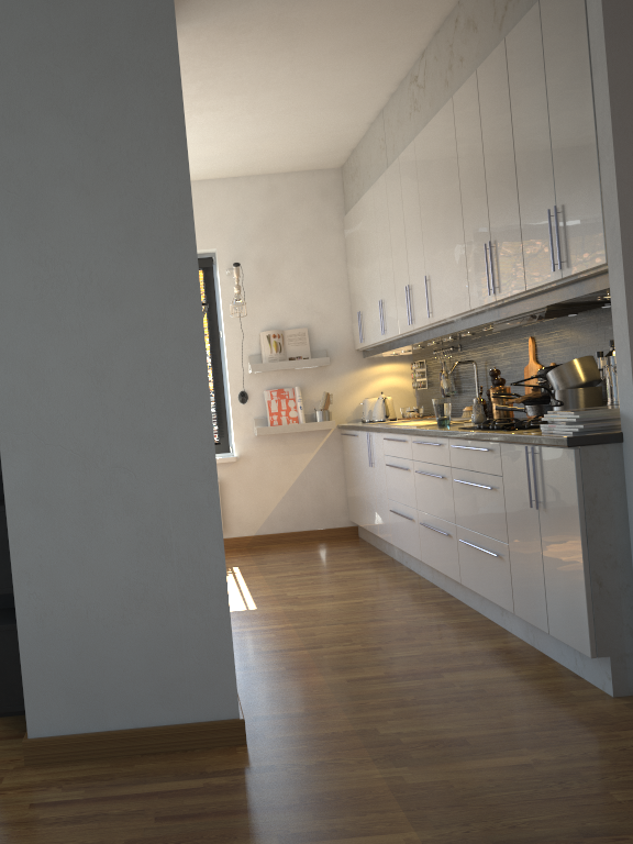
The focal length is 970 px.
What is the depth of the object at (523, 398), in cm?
439.8
